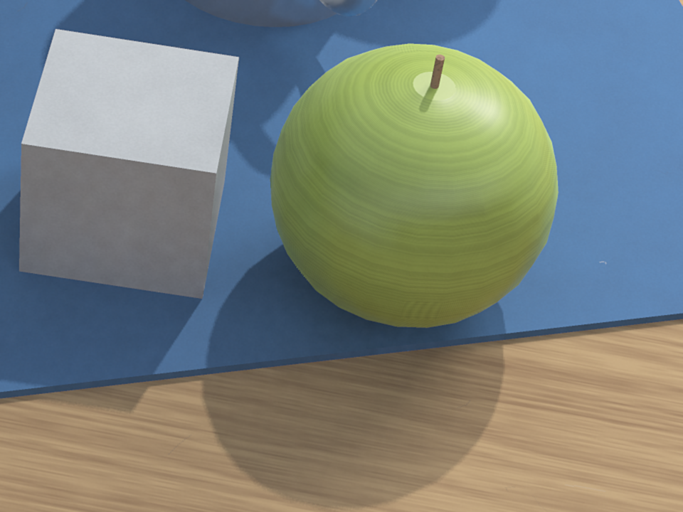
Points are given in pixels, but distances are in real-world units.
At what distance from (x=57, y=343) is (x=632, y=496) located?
167 millimetres

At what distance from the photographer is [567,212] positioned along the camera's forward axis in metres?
0.64

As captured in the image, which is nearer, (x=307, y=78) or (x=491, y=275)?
(x=491, y=275)

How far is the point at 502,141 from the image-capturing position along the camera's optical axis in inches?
21.66

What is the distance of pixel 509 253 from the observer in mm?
555

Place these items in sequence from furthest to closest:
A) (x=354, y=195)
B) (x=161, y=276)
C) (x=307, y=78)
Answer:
(x=307, y=78) → (x=161, y=276) → (x=354, y=195)

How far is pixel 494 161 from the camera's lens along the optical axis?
0.55 meters

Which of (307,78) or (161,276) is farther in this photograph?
(307,78)

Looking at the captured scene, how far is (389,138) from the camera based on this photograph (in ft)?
1.78

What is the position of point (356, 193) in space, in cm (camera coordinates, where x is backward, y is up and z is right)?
(-54.4, 1.7, 0.4)

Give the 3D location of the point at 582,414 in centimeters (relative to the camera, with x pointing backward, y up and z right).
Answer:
(-58.2, -4.6, 6.9)

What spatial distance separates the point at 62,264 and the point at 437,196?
11.7 centimetres

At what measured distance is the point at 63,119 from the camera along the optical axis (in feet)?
1.85

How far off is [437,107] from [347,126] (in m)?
0.03

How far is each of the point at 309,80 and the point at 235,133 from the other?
37mm

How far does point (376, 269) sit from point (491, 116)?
0.05m

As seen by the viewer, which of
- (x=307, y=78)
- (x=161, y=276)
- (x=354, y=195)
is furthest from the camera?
(x=307, y=78)

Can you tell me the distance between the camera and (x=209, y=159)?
0.56m

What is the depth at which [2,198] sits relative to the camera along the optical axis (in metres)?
0.61

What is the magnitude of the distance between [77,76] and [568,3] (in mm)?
210

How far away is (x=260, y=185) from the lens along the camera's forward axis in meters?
0.63

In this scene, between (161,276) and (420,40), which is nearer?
(161,276)

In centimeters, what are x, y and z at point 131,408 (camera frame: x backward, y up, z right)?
(-56.3, -4.2, -5.8)
